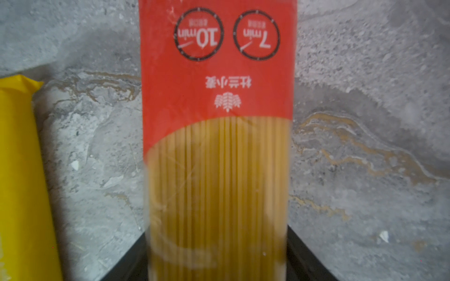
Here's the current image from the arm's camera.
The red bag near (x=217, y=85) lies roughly 7.7 centimetres from the fingertips.
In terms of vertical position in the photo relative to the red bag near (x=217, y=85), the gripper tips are further down.
